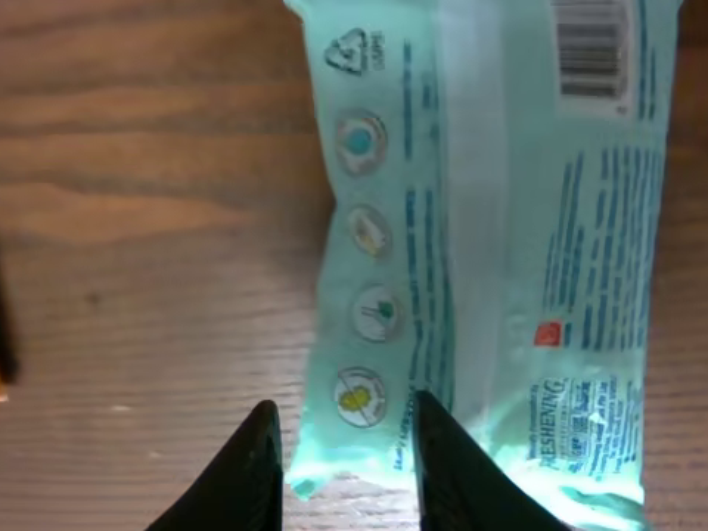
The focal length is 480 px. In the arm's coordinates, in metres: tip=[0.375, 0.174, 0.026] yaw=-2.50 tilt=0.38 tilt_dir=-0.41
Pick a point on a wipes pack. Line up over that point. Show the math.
Wipes pack: at (500, 221)
Going straight down, the gripper lands at: (337, 429)
Offset right in the picture ≈ 0.032 m
Offset up in the picture ≈ 0.044 m
Picture right, in the arm's axes = (cos(yaw), sin(yaw)) = (cos(-2.50), sin(-2.50)) = (-0.801, -0.598)
Picture up, in the arm's axes = (-sin(yaw), cos(yaw)) = (0.598, -0.801)
Move = offset right × picture right + offset up × picture up = 0.032 × (-0.801, -0.598) + 0.044 × (0.598, -0.801) = (0.001, -0.054) m
New position = tip + move = (0.375, 0.174) + (0.001, -0.054) = (0.376, 0.120) m
Distance to move = √(0.001² + (-0.054)²) = 0.054 m
Lined up already (within 0.02 m)? 0.054 ≥ 0.02, so no
